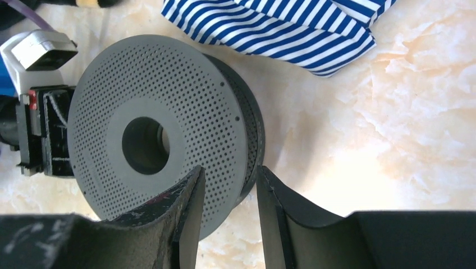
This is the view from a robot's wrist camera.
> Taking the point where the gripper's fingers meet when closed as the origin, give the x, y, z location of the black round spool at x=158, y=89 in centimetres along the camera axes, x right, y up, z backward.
-6.6, 6.1, -6.4
